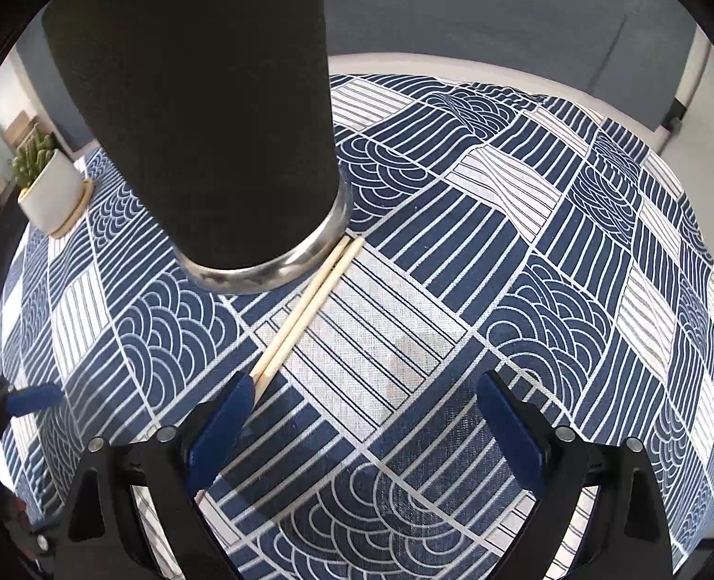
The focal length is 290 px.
[request] I need to know: is the surface at column 338, row 467 nearer the camera than the surface at column 226, row 344 is? Format: JSON
[reply] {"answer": true}
[request] Tell me the distance from the viewpoint to the surface at column 363, row 336. Answer in centimeters. Format: JSON
[reply] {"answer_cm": 13.1}
[request] depth from camera for the surface at column 434, row 359
Answer in centimeters. Format: JSON
[reply] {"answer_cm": 12.6}
[request] I want to know how far the surface at column 170, row 368 is from the camera. Answer in centimeters. Format: JSON
[reply] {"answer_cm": 12.5}
[request] What's the range from the camera to the surface at column 182, row 258 (centimeters)? Format: JSON
[reply] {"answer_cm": 14.1}
[request] Estimate the camera's range to the surface at column 507, row 180. Answer in centimeters. Format: JSON
[reply] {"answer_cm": 17.5}
